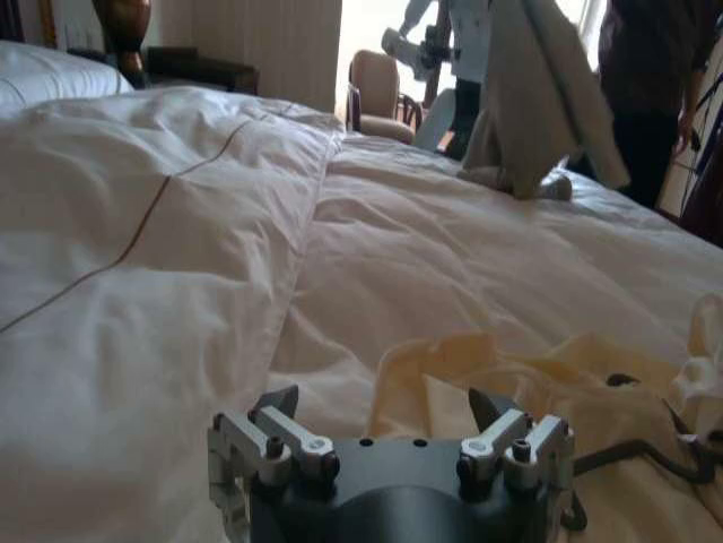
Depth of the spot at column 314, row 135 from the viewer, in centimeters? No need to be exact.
97
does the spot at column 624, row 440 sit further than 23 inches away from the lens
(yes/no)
No
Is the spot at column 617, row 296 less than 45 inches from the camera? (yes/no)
Yes
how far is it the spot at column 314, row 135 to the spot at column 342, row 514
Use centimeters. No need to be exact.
94
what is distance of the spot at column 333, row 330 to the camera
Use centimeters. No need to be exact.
41
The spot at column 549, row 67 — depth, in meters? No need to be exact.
1.02
